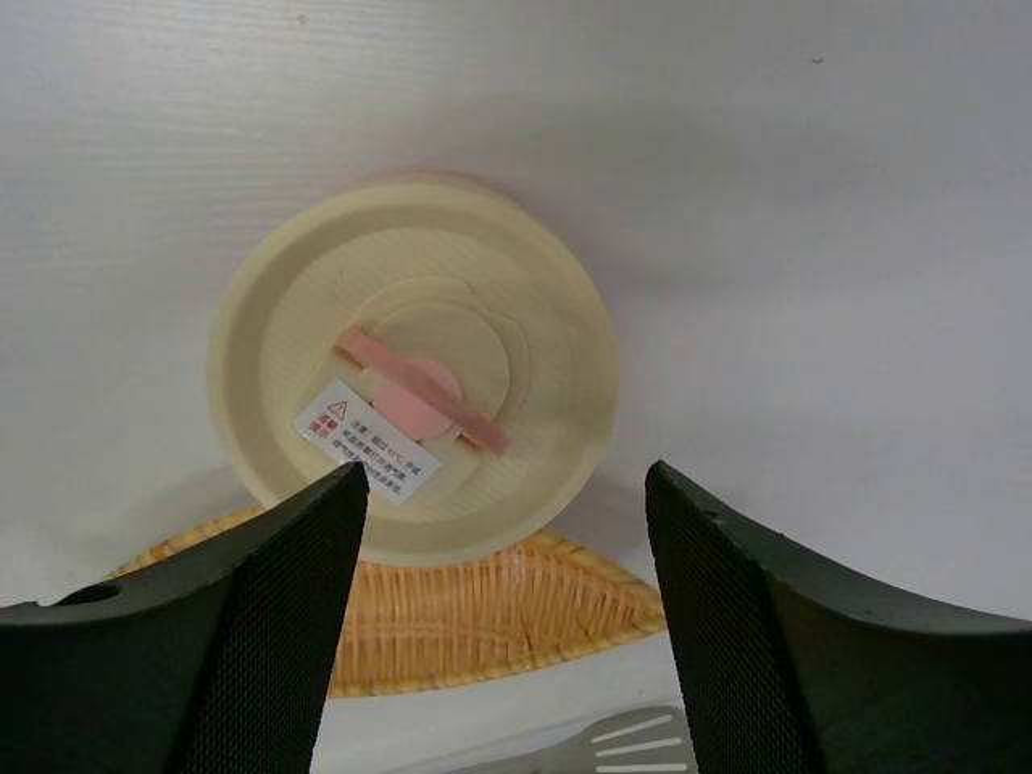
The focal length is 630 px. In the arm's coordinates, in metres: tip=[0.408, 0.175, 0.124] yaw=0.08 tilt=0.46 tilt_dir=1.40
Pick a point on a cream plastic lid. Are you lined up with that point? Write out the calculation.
Cream plastic lid: at (428, 265)
Where the gripper would land: (486, 409)
Gap right in the image ≈ -0.015 m
Gap up in the image ≈ 0.040 m
Image right, in the arm's axes = (cos(yaw), sin(yaw)) = (cos(0.08), sin(0.08)) = (0.997, 0.080)
Image up, in the arm's axes = (-sin(yaw), cos(yaw)) = (-0.080, 0.997)
Move = gap right · image right + gap up · image up = -0.015 · (0.997, 0.080) + 0.040 · (-0.080, 0.997) = (-0.018, 0.039) m
New position = tip + move = (0.408, 0.175) + (-0.018, 0.039) = (0.390, 0.214) m
Length of the move = √((-0.018)² + 0.039²) = 0.043 m
Lined up (within 0.02 m)? 0.043 ≥ 0.02, so no
